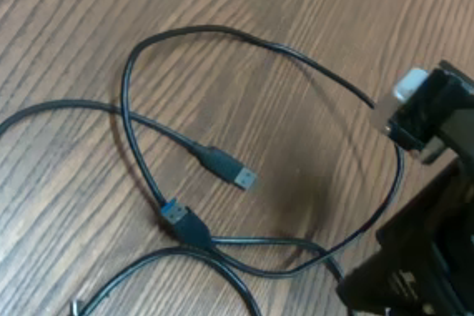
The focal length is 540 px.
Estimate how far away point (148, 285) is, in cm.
32.6
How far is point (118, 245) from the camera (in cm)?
32.2
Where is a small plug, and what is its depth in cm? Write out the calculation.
Pixel: (220, 163)
Opposite edges: (200, 150), (251, 184)
Span in the image = √((251 − 200)² + (184 − 150)²) = 61 px
Actual span ≈ 4.3 cm
Depth = focal length × actual span ÷ span in the image = 540 × 4.3 ÷ 61 = 38.1 cm
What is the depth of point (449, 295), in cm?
26.4
